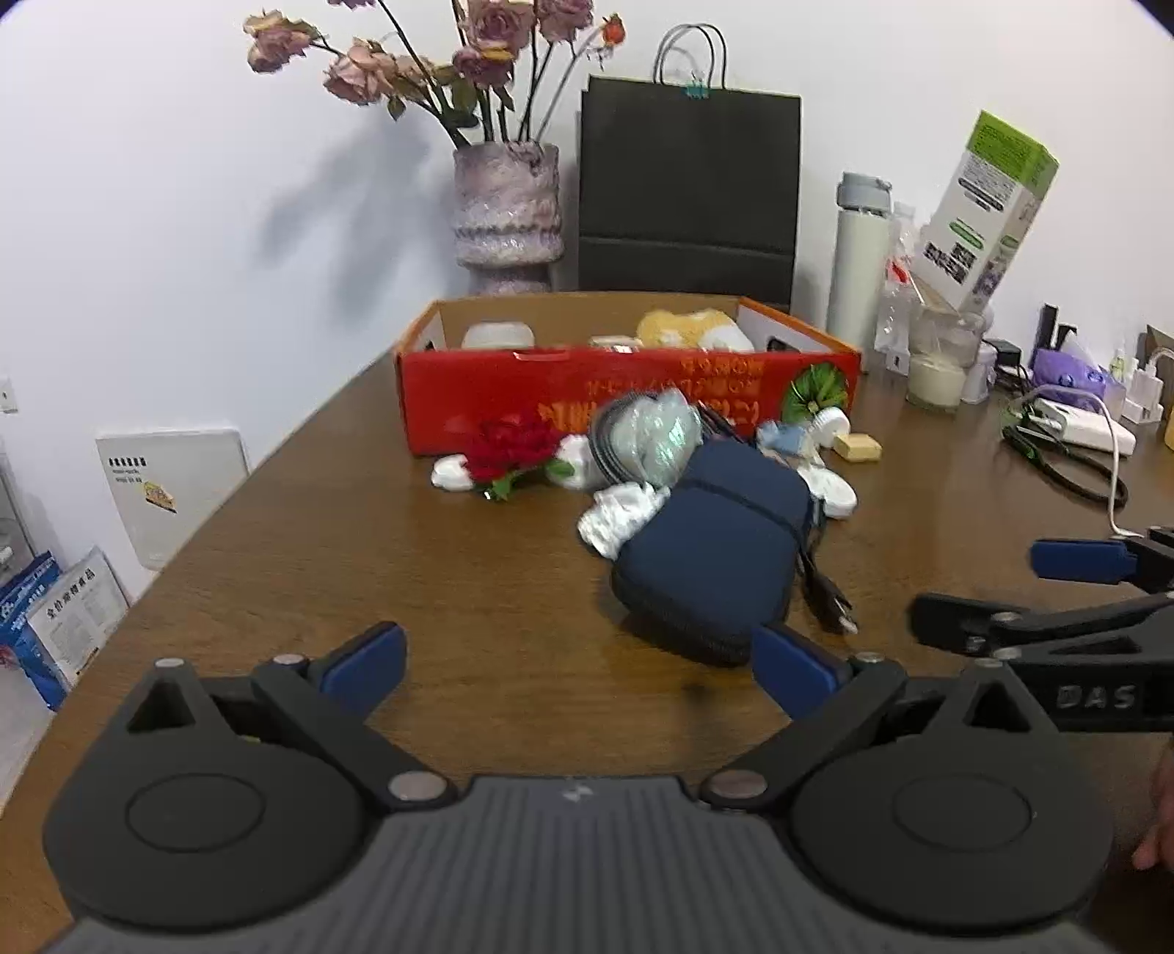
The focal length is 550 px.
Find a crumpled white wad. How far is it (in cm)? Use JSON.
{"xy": [621, 513], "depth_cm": 24.9}
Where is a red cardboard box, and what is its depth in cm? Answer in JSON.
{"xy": [513, 384], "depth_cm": 33.1}
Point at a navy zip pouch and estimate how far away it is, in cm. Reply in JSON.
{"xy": [716, 557], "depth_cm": 20.6}
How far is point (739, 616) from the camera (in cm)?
18.7
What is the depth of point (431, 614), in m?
0.221
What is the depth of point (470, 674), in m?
0.194
